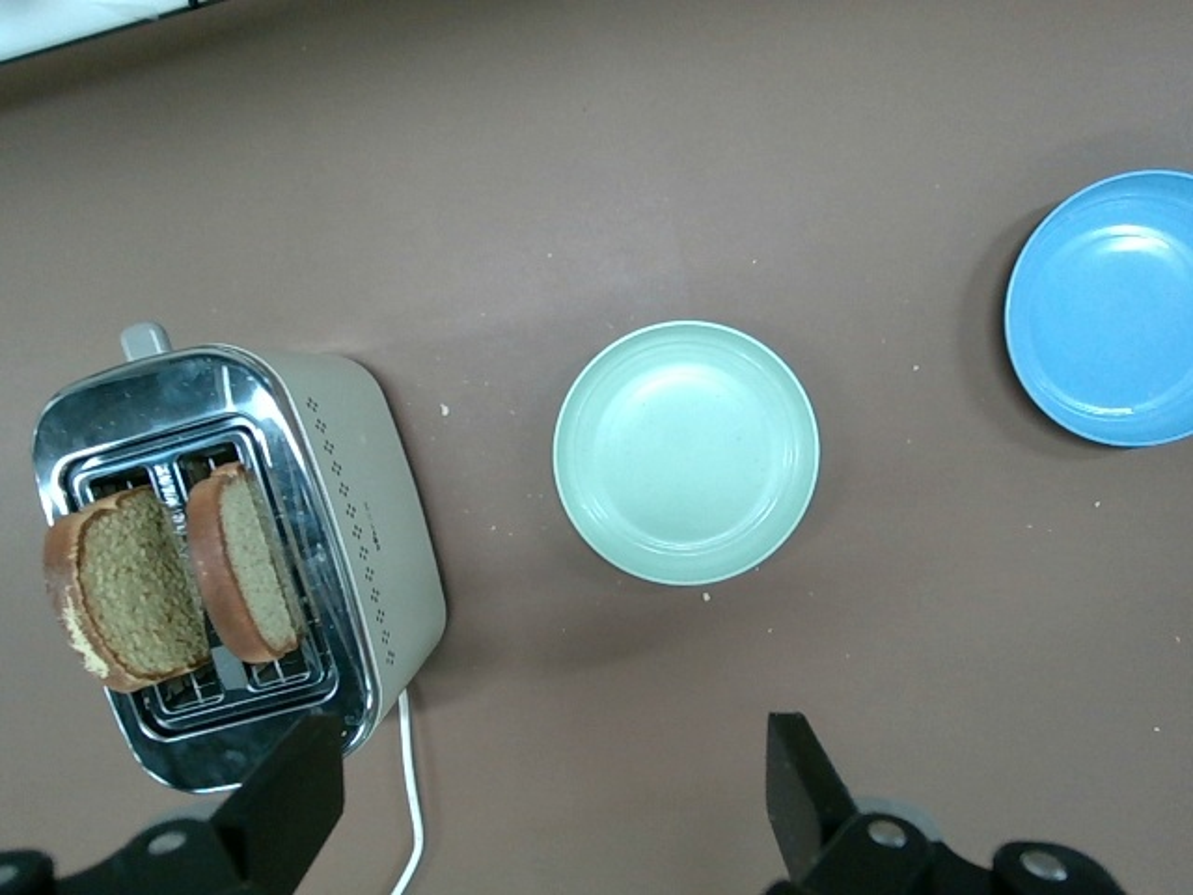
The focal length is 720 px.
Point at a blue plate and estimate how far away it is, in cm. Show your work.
Pixel: (1100, 297)
Edge pixels: (1098, 183), (1098, 440)
Apparent size = 440 - 183 = 257 px
Actual size: about 18.7 cm
Depth = focal length * actual size / apparent size = 720 * 18.7 / 257 = 52.4 cm
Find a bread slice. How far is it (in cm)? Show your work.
Pixel: (118, 577)
Edge pixels: (92, 503), (152, 684)
Apparent size = sqrt((152 - 92)^2 + (684 - 503)^2) = 191 px
Actual size: about 10.1 cm
Depth = focal length * actual size / apparent size = 720 * 10.1 / 191 = 38.1 cm
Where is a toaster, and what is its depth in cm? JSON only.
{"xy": [163, 418], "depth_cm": 39.2}
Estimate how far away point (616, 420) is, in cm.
55.9
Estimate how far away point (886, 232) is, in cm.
54.6
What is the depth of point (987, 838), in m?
0.592
